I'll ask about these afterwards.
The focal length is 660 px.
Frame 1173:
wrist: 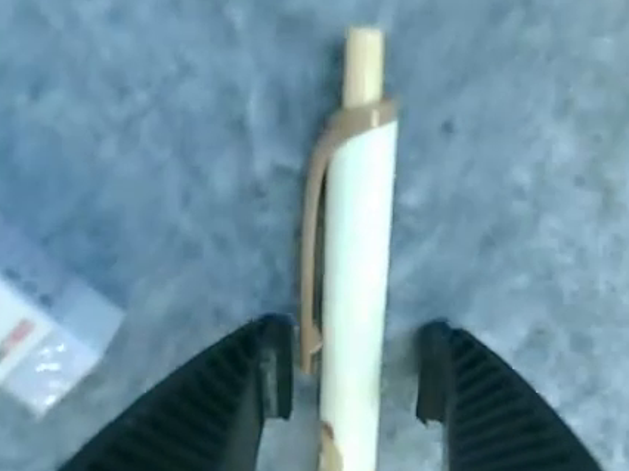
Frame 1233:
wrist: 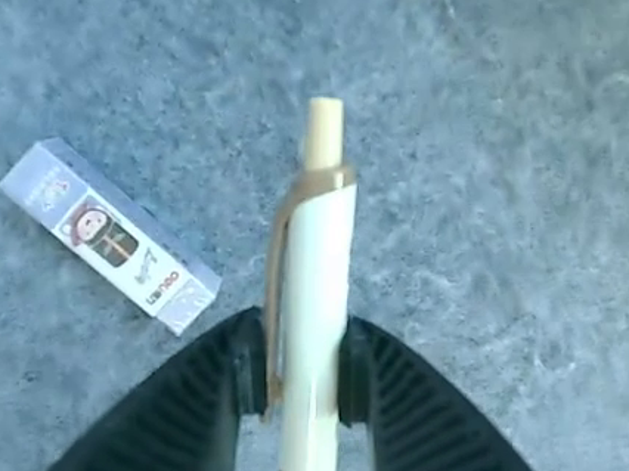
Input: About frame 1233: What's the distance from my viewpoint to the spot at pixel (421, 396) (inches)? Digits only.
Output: 4.1
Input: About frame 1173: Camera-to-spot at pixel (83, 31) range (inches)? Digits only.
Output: 4.2
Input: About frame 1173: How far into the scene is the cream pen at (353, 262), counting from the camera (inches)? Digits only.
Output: 4.4
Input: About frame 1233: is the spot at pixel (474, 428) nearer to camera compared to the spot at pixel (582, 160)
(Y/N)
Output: Y
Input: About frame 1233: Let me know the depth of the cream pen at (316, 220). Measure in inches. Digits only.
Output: 4.3
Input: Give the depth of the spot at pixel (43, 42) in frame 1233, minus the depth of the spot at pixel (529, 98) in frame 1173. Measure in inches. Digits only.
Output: 3.0
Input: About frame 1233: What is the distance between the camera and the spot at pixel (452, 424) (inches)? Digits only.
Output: 3.8
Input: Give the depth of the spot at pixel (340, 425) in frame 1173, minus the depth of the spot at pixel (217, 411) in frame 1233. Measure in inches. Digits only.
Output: 0.9
